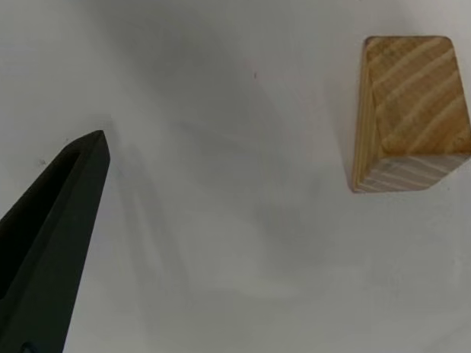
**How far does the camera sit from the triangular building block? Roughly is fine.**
Around 5 inches.

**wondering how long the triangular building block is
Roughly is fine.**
About 2 inches, I think.

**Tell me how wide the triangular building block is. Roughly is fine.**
About 1 inch across.

